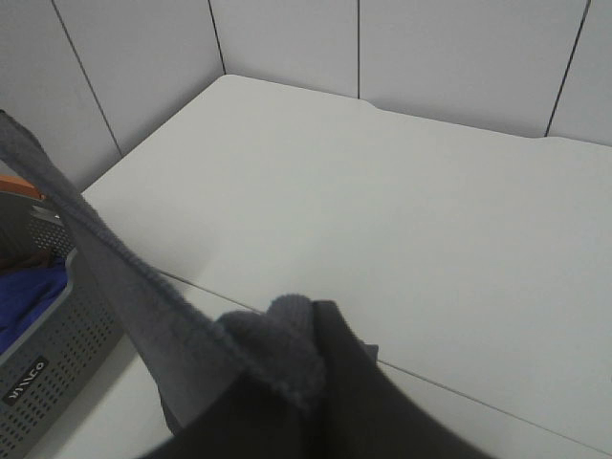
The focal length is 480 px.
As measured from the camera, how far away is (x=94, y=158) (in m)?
0.958

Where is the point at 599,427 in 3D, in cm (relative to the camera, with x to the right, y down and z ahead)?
(33.8, 24.9, 55.6)

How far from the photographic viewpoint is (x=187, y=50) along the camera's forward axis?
108.9 centimetres

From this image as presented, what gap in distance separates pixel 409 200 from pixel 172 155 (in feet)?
1.576

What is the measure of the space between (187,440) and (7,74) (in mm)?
867

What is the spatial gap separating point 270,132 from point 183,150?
18.3 centimetres

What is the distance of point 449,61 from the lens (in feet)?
2.999

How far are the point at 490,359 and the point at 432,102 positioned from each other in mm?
555

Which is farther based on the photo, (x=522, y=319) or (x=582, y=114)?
(x=582, y=114)

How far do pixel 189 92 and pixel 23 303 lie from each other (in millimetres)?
625

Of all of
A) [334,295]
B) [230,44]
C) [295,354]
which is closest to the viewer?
[295,354]

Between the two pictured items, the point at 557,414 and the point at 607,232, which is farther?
the point at 607,232

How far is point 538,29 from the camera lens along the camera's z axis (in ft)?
2.640

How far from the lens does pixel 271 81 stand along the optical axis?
1.155 metres

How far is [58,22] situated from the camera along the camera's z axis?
0.808 metres

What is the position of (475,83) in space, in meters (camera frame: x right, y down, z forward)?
(0.324, -0.247, 0.921)

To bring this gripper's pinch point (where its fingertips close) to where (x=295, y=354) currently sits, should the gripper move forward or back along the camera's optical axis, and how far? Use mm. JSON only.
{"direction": "back", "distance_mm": 32}

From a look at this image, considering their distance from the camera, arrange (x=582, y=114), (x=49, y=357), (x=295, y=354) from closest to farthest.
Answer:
(x=295, y=354), (x=49, y=357), (x=582, y=114)

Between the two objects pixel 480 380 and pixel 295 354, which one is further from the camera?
pixel 480 380

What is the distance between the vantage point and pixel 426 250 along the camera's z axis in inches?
29.75

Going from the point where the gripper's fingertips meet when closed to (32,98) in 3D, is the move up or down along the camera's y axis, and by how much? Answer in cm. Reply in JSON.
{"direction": "up", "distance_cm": 22.3}

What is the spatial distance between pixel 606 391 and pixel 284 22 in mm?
865

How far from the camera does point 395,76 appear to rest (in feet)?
3.245

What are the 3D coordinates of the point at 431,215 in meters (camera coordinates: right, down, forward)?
(0.211, 0.005, 0.806)

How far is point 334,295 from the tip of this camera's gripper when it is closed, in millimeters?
595

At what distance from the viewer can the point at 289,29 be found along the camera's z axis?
3.381 ft

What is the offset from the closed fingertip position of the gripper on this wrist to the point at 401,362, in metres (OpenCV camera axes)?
(0.124, 0.165, 0.507)
